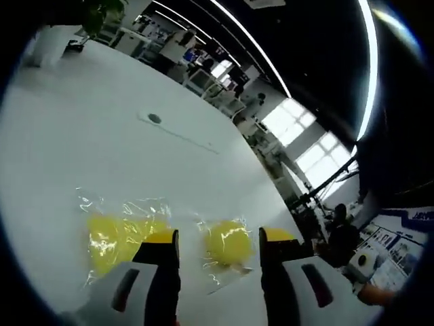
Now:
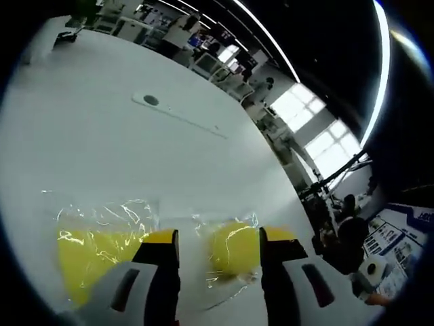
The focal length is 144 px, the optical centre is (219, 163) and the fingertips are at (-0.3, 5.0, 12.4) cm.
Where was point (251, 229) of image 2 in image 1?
[243, 230]
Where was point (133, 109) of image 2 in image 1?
[138, 125]
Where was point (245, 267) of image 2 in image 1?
[238, 260]
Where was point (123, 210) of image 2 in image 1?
[142, 206]
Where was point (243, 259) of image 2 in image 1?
[237, 254]
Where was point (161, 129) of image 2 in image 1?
[164, 144]
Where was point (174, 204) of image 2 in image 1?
[181, 204]
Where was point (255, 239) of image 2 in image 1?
[248, 238]
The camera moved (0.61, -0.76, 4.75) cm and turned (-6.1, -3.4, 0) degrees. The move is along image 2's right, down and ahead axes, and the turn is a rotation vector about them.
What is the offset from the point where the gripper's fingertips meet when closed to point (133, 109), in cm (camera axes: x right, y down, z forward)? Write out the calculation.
In image 1: (138, 125)
Lens distortion: too large to triangulate
Depth by eye ≈ 23.2 cm
Right of the camera ≈ -17.0 cm
Down from the camera ≈ -10.6 cm
Offset = (right, down, depth) - fingertips = (-17.0, -10.6, 23.2) - (-0.3, 5.0, 12.4) = (-16.7, -15.6, 10.8) cm
If I closed now, would that point be between the fingertips? no
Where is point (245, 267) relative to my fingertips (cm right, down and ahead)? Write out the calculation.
In image 1: (238, 260)
Lens distortion: too large to triangulate
Depth by eye ≈ 14.9 cm
Right of the camera ≈ 3.3 cm
Down from the camera ≈ 13.4 cm
Offset = (right, down, depth) - fingertips = (3.3, 13.4, 14.9) - (-0.3, 5.0, 12.4) = (3.6, 8.4, 2.5) cm
If I closed now, would that point be between the fingertips? no
